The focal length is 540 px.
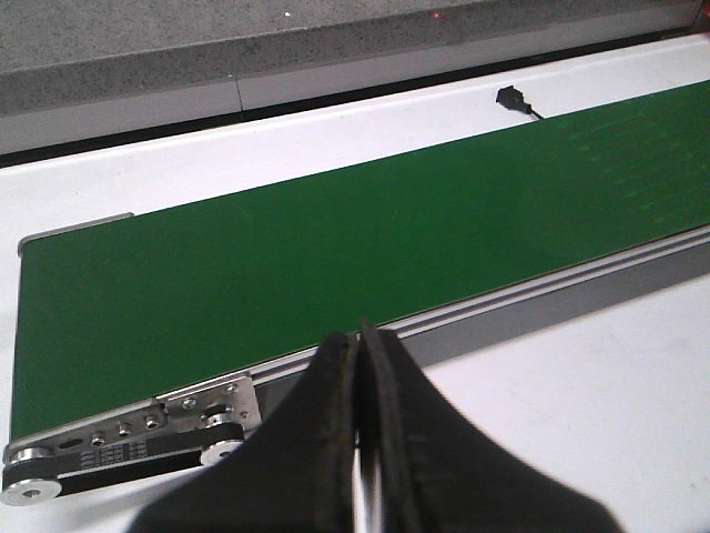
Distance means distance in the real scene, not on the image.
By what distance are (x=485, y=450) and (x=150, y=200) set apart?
0.486 meters

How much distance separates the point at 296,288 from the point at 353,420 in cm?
26.3

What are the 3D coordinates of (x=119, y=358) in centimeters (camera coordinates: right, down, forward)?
(-13.9, 6.8, 32.1)

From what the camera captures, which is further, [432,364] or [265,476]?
[432,364]

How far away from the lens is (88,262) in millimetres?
370

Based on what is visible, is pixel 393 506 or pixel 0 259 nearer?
pixel 393 506

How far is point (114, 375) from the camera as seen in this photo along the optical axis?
0.313 metres

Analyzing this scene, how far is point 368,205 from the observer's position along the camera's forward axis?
0.403 m

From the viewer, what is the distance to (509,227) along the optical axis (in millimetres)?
387

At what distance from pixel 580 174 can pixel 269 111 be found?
0.330 m

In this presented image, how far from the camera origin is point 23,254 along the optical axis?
0.374 metres

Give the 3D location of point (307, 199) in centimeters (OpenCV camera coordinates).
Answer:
(-3.6, -3.2, 40.8)

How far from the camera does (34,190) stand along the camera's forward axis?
515 mm

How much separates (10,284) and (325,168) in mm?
287

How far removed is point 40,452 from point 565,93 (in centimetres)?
58.7

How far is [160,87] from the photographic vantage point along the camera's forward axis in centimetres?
52.9

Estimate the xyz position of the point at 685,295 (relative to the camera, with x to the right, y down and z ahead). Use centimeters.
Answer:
(25.9, 4.2, 43.1)

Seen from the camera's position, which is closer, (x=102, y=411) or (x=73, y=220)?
(x=102, y=411)

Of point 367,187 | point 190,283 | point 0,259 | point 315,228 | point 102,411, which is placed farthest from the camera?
point 0,259

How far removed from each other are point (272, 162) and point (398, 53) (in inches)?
7.26

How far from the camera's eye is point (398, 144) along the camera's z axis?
56.0 centimetres

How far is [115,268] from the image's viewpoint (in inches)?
14.43

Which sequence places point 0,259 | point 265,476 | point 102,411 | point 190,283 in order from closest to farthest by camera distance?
point 265,476
point 102,411
point 190,283
point 0,259
